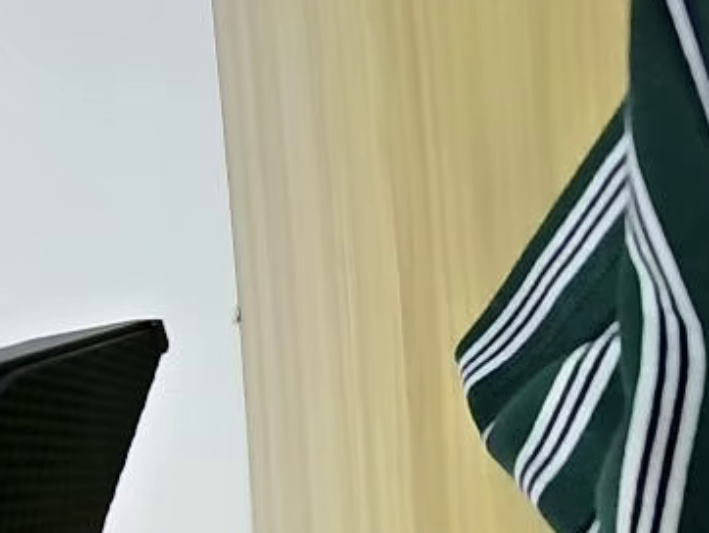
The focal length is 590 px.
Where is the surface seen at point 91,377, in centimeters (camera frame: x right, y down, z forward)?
(-3.3, 1.4, 7.9)

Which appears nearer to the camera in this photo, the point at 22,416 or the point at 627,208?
the point at 22,416

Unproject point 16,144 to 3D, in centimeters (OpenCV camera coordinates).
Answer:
(-31.5, -11.5, 60.7)

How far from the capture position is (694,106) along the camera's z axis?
0.324 feet

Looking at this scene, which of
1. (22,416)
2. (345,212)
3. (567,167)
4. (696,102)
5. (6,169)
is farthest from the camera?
(6,169)

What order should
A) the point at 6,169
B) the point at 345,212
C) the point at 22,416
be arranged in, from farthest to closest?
the point at 6,169, the point at 345,212, the point at 22,416

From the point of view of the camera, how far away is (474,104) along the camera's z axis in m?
0.180

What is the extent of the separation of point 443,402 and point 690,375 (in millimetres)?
116

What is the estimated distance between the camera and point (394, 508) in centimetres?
26.1

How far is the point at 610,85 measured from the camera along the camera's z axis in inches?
4.89

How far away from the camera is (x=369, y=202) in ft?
0.880

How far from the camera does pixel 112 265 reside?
0.630m

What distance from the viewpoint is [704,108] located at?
9.7cm

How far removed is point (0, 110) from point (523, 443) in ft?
2.006

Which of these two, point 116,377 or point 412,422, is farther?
point 412,422

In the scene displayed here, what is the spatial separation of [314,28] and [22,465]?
304 mm

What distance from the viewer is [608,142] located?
12.5 cm

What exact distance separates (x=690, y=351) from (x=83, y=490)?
0.100m

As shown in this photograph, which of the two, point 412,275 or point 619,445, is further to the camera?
point 412,275

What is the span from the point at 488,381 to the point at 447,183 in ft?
0.223

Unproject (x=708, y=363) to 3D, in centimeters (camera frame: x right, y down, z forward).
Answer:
(6.4, 1.8, 10.0)

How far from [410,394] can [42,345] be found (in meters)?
0.179

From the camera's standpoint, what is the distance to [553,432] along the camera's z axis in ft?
0.482
